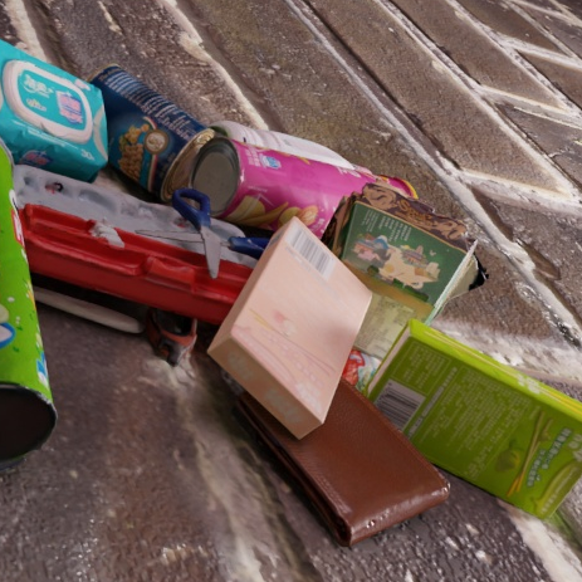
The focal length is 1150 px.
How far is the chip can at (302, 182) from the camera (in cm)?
99.6
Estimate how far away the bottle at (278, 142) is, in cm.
107.5
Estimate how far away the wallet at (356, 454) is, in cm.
75.8
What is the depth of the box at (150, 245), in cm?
84.4
